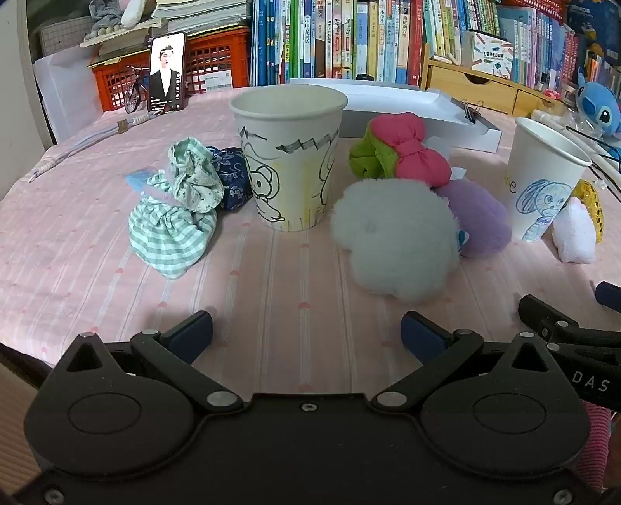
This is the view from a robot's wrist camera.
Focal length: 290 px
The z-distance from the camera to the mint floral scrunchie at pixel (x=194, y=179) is 16.3 cm.
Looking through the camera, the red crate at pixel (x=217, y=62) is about 47.2 cm away.
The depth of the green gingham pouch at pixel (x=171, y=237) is 17.1 cm.
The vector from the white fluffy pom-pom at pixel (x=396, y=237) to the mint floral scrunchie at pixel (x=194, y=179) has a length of 12.1 cm.
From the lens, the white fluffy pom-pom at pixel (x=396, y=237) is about 15.0 cm away.
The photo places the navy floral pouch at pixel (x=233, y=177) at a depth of 20.8 cm.
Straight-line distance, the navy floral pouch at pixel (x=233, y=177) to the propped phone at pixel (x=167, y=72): 40.2 cm.
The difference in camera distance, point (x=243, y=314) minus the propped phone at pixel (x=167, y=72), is -26.9 cm.
